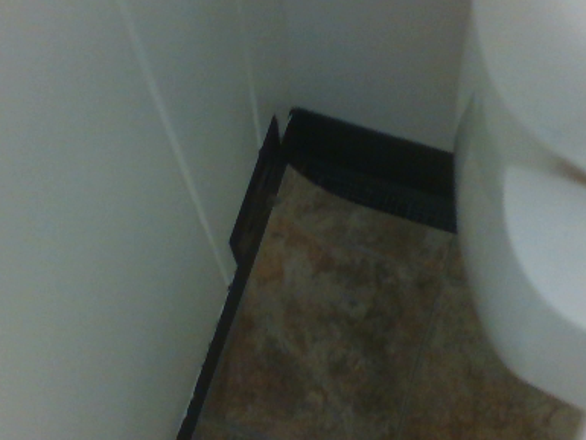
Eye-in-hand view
The dark baseboard at [367, 163] has a depth from the camera of 1.131 m.
The spot at [495, 37] has a depth from the camera of 0.229 m.
The estimated depth of the spot at [297, 69] from the camera is 0.962 m.
The distance from the spot at [308, 3] to the dark baseboard at [367, 163] is 0.329 m.
The spot at [436, 251] has a depth from the camera of 1.143 m.
Seen from the camera, the spot at [308, 3] lies at a depth of 0.837 m.
